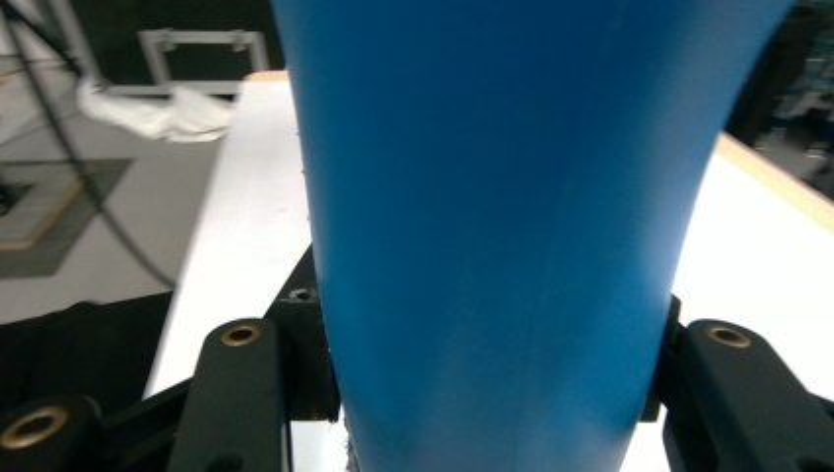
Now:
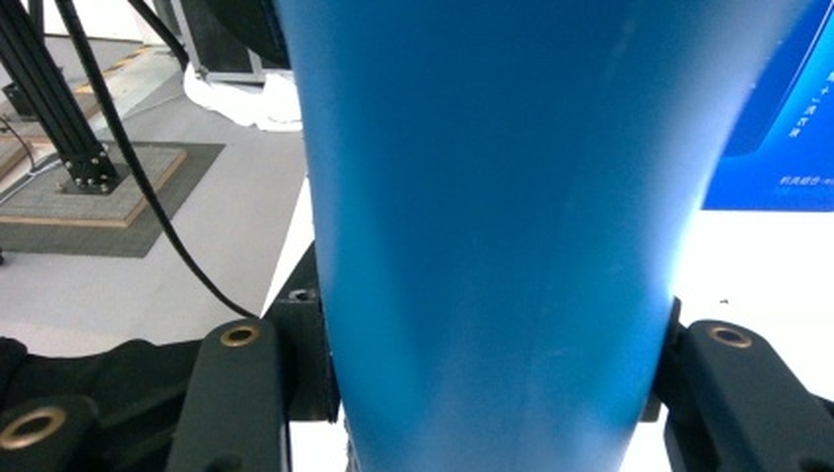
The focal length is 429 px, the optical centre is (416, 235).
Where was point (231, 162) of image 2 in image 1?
[141, 176]
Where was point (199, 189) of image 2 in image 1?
[109, 205]
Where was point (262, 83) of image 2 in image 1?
[167, 95]
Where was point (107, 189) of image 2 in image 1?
[5, 209]
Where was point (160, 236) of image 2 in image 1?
[68, 254]
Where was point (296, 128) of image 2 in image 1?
[208, 139]
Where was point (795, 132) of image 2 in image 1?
hidden
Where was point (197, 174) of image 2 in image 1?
[105, 189]
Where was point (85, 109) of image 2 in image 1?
out of view
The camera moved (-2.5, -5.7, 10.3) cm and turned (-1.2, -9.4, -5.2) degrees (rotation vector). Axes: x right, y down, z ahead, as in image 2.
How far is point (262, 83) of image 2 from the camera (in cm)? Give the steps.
Match in image 1: (167, 95)
Lens distortion: small
Without the rotation = (167, 95) rotated by (1.2, 9.4, 5.2) degrees = (265, 78)
Disparity in y = 78 − 83 = -5 px, too small to triangulate
Depth ≈ 180.8 cm
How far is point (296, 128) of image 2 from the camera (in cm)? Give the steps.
Match in image 1: (208, 139)
Lens distortion: small
Without the rotation = (208, 139) rotated by (1.2, 9.4, 5.2) degrees = (297, 121)
Disparity in y = 121 − 128 = -7 px, too small to triangulate
Depth ≈ 168.7 cm
